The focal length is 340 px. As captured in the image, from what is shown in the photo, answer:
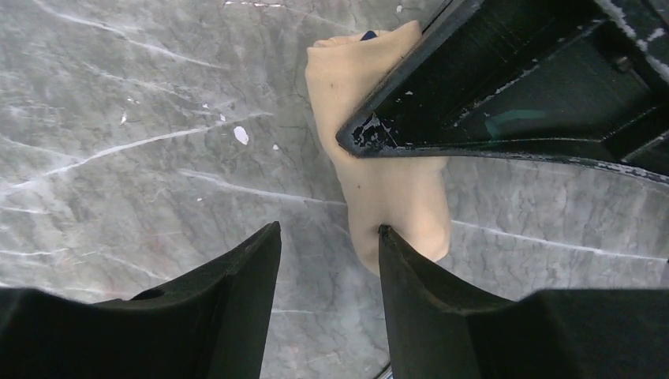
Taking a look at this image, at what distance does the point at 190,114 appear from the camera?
0.461ft

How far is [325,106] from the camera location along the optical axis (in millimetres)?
122

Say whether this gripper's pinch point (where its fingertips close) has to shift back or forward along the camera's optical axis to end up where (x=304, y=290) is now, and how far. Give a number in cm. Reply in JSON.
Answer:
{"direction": "forward", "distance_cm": 4.5}

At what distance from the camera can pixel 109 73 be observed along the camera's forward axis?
5.10 inches

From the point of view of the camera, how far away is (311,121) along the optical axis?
14.9cm

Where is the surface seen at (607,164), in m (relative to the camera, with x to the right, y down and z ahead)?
(0.075, -0.006, 0.094)

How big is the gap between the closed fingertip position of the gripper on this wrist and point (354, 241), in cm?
1.4

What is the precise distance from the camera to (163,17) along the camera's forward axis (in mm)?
124

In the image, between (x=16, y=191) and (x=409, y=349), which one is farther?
(x=16, y=191)

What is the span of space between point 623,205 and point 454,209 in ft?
0.347

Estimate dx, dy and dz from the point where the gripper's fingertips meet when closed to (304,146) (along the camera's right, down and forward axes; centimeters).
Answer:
(-1.0, -3.7, 0.5)

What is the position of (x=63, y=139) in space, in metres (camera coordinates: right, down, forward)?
(-0.113, -0.020, 0.138)

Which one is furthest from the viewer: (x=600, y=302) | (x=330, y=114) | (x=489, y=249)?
(x=489, y=249)

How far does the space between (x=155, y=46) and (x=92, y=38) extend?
2.1 centimetres

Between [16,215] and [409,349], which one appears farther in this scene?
[16,215]

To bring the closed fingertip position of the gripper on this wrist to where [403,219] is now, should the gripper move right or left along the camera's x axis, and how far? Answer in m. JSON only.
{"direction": "right", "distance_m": 0.031}

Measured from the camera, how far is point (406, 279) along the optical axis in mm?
85

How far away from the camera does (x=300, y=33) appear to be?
0.132 m

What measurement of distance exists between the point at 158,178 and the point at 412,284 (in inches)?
4.88

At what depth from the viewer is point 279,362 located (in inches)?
8.70

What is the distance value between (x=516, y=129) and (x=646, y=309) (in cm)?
8.2

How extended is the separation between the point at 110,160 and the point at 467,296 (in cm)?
14.9

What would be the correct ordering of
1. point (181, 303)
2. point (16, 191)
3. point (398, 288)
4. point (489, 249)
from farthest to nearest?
point (489, 249) > point (16, 191) > point (398, 288) > point (181, 303)

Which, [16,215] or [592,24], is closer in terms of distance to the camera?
[592,24]

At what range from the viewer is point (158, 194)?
0.510 ft

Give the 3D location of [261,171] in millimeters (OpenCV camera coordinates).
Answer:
(-36, -7, 157)
